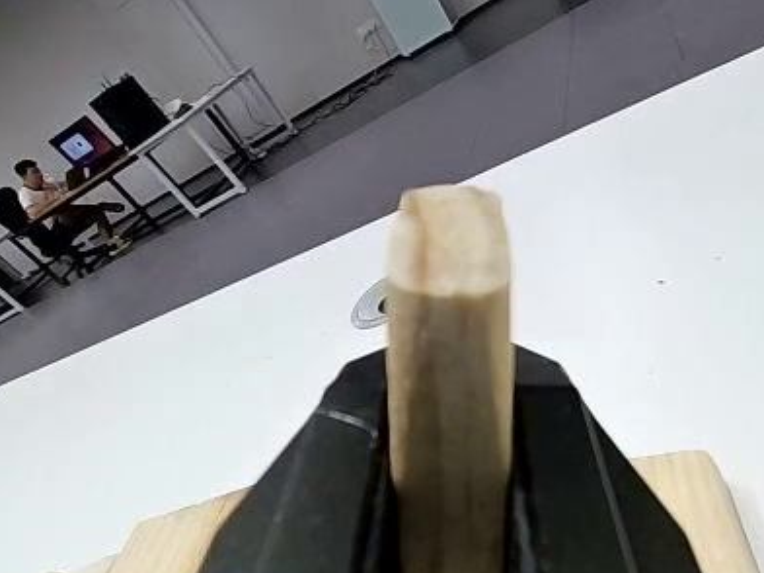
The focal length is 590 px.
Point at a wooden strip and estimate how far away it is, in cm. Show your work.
Position in the image: (449, 273)
Edges: (392, 466), (509, 466)
Size in pixels = 509 − 392 = 117 px
Real size ≈ 1.3 cm
Distance from the camera = focal length × real size ÷ size in pixels = 590 × 1.3 ÷ 117 = 6.6 cm
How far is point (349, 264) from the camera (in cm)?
46.5
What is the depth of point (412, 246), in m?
0.064
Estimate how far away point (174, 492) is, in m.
0.334
